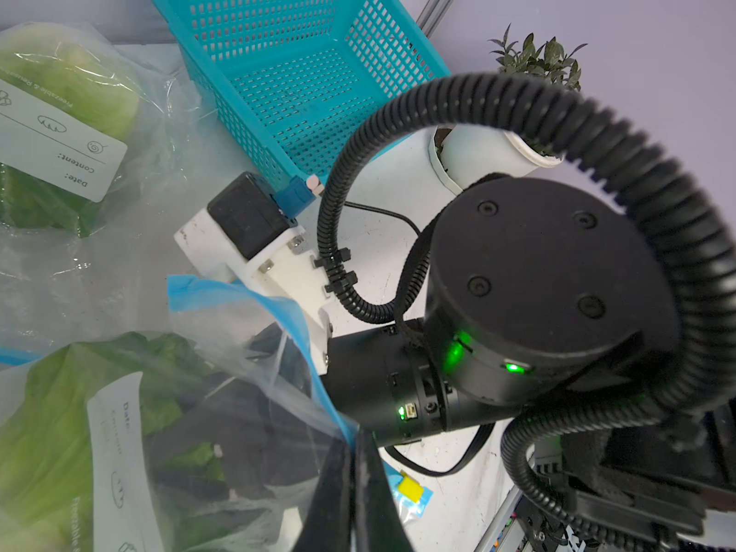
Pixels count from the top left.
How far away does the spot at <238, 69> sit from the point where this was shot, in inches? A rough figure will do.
17 inches
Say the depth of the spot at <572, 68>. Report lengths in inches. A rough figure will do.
18 inches
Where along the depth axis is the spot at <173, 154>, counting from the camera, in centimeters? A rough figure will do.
35 centimeters
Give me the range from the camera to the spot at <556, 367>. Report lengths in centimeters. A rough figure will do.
9 centimeters
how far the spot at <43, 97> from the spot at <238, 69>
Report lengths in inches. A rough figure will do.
10 inches
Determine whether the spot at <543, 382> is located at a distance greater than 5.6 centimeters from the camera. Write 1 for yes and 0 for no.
1
